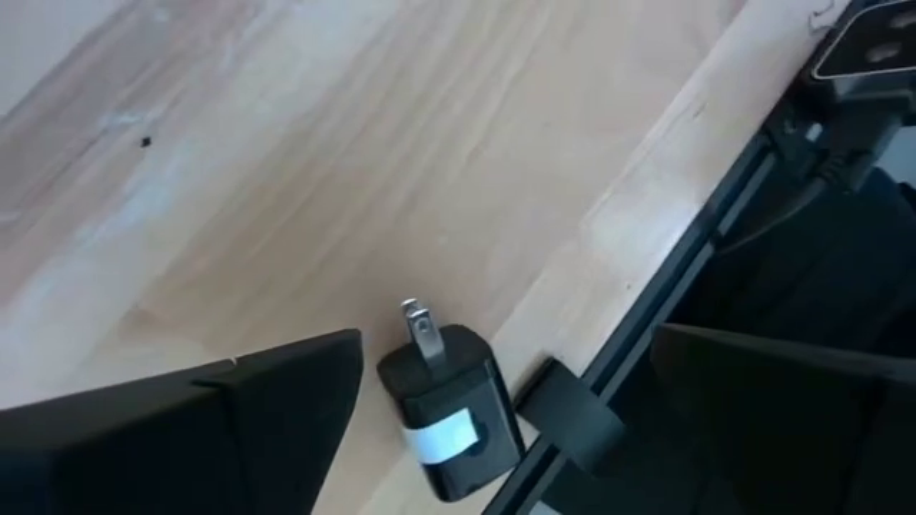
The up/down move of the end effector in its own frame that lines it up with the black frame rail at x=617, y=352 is 5.7 cm down.
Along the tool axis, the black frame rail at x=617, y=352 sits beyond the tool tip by 9.1 cm.
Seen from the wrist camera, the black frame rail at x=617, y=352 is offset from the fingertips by 6.2 cm to the right.
